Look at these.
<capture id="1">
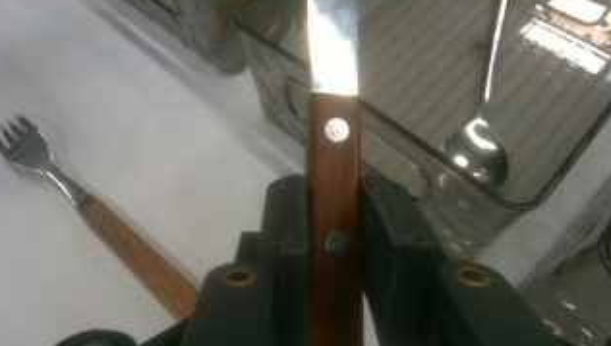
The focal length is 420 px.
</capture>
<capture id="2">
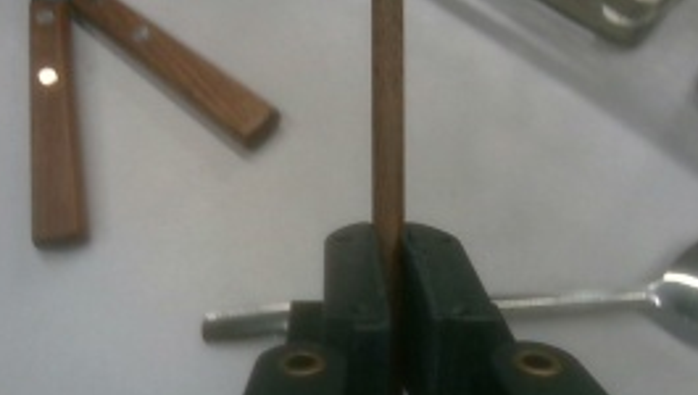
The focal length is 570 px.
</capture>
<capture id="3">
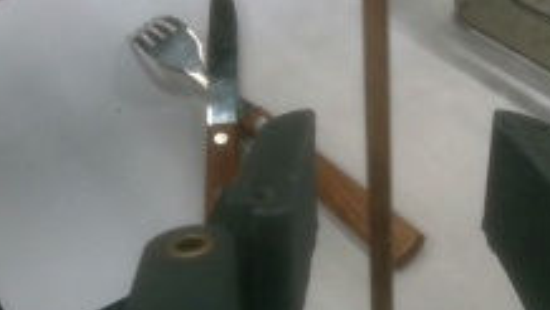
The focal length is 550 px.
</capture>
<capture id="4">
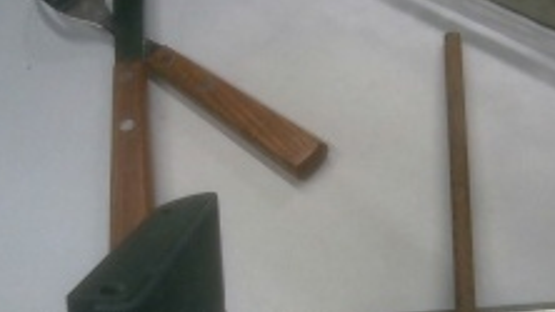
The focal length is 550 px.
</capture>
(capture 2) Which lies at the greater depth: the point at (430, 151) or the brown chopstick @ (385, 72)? point at (430, 151)
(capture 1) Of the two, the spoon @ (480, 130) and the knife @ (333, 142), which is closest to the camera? knife
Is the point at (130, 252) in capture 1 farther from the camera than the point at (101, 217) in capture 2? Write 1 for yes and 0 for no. 1
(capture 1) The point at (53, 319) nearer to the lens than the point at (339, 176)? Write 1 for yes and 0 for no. 0
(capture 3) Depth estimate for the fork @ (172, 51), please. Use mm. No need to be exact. 278
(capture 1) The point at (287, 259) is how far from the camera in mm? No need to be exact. 68
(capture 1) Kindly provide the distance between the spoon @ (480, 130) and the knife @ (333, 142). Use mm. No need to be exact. 186
